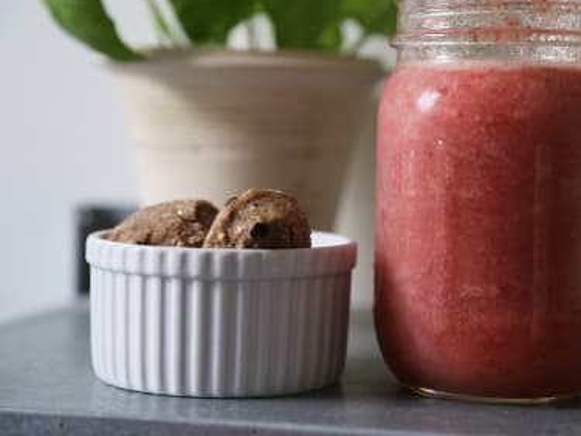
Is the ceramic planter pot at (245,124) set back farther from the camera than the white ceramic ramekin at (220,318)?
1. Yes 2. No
1. Yes
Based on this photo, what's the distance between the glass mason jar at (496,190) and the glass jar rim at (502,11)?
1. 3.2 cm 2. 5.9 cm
2. 5.9 cm
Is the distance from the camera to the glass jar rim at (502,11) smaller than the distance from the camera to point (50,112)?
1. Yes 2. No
1. Yes
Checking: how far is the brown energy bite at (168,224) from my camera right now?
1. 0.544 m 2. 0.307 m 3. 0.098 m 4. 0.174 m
1. 0.544 m
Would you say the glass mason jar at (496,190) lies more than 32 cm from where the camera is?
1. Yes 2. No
1. Yes
